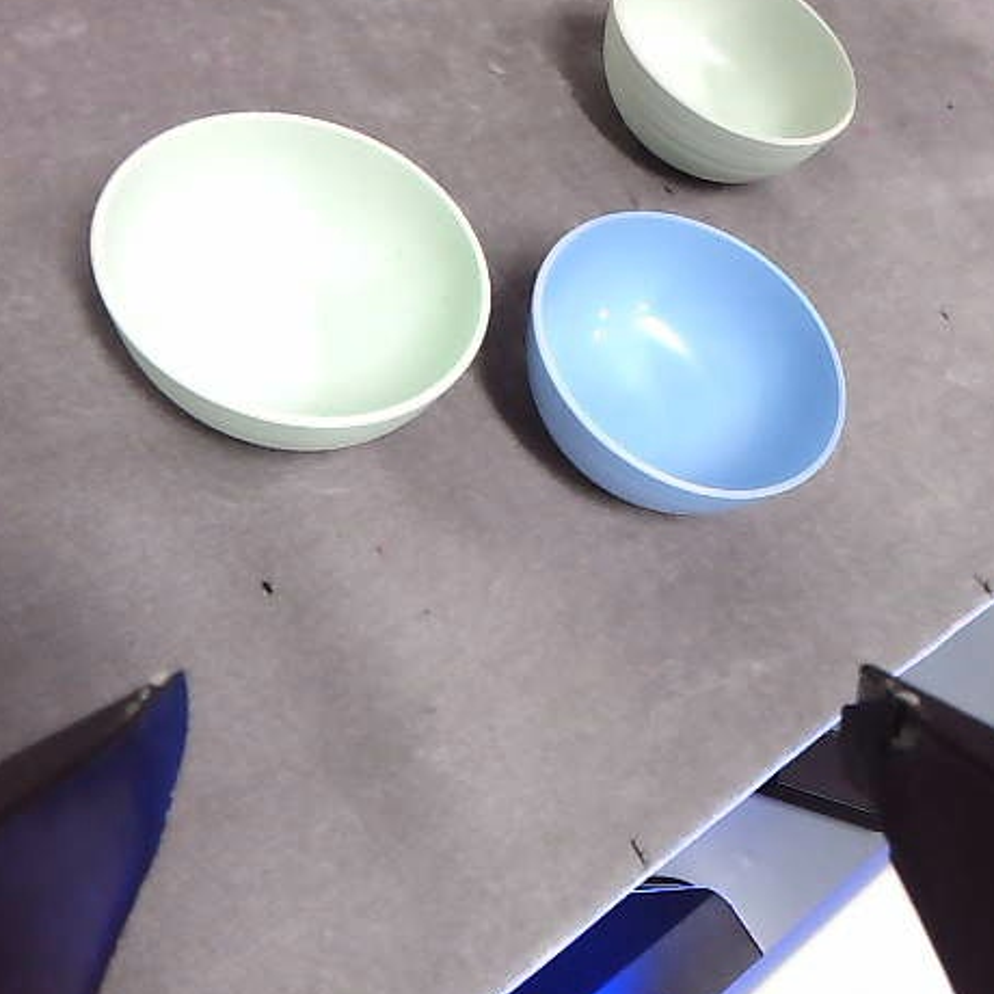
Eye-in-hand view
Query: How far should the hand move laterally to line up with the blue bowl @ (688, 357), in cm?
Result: Right by 7.7 cm
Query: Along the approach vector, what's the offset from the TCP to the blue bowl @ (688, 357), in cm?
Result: 33.4 cm
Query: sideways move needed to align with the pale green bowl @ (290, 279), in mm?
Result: Left by 94 mm
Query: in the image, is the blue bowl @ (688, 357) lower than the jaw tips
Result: No
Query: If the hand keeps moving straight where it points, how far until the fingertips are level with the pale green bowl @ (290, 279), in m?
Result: 0.293 m
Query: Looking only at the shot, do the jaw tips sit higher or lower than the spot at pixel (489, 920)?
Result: Higher
